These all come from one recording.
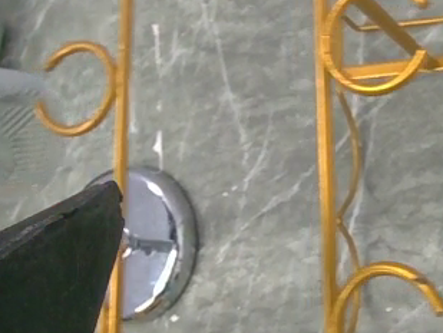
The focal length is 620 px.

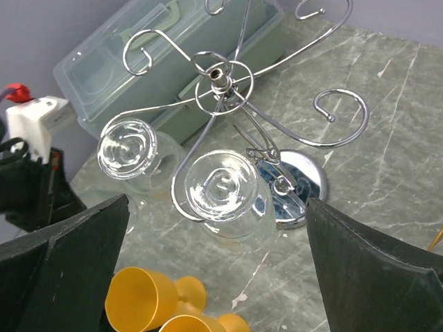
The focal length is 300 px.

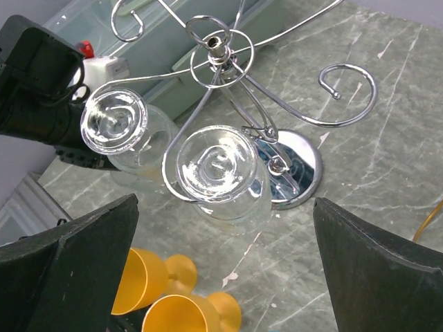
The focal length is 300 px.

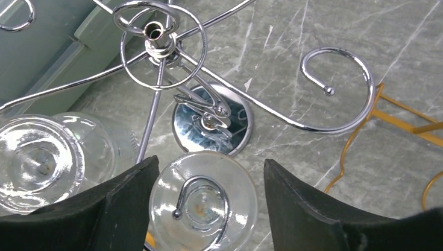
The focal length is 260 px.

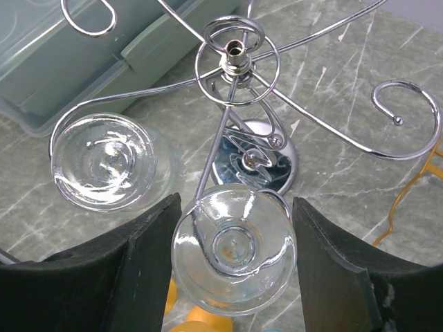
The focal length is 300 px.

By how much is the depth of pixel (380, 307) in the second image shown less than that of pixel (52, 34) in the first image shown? 644 mm
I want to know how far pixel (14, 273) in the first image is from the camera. 107 mm
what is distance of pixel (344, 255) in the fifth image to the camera 75 mm
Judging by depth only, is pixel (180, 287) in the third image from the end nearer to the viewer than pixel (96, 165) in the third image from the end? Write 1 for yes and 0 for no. 0
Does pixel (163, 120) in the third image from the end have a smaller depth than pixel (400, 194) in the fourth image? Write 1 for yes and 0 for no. 1
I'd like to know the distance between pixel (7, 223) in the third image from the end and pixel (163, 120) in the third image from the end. 649 mm
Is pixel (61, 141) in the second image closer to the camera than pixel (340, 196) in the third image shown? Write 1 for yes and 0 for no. 0
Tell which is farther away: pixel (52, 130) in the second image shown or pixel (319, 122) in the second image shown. pixel (319, 122) in the second image shown
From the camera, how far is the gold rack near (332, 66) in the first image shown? 173 mm
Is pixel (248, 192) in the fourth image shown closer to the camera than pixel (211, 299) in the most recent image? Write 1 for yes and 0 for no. 0
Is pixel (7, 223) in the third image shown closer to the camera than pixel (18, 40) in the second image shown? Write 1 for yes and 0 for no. 0
